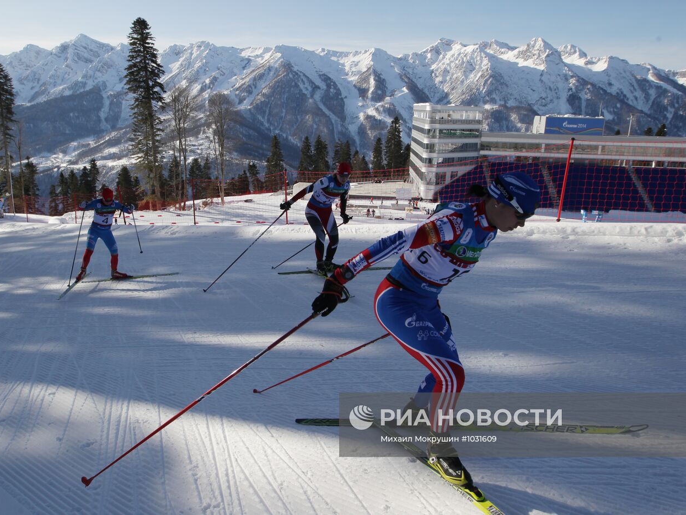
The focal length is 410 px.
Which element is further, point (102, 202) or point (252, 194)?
point (252, 194)

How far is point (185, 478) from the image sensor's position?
8.98 ft

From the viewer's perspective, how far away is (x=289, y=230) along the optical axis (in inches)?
431

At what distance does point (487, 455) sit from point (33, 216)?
31.1 m

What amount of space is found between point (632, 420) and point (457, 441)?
1421mm

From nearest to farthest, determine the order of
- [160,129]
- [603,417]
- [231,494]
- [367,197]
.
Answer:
[231,494] < [603,417] < [160,129] < [367,197]

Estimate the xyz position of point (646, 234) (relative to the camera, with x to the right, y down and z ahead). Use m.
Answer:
(6.12, -0.46, 8.40)

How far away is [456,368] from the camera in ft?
8.51

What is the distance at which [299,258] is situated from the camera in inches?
352

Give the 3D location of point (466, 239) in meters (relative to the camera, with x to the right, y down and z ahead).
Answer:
(0.76, -0.11, 2.54)

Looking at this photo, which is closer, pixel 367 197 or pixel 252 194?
pixel 252 194

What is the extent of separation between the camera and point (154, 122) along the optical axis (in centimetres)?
2953

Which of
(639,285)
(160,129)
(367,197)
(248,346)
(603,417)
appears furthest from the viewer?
(367,197)

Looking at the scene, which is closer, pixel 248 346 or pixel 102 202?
pixel 248 346

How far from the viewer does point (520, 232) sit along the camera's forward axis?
9.15m

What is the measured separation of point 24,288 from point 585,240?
36.1 feet

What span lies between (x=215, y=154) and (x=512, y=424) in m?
34.7

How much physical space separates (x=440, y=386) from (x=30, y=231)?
15.8 m

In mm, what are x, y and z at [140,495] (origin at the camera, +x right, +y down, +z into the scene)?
(-1280, 1508, 2604)

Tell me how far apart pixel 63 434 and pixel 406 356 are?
3.15 m

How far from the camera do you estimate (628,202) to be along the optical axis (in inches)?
1344

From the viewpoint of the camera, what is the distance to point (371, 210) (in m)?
27.7

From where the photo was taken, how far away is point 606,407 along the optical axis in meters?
3.47
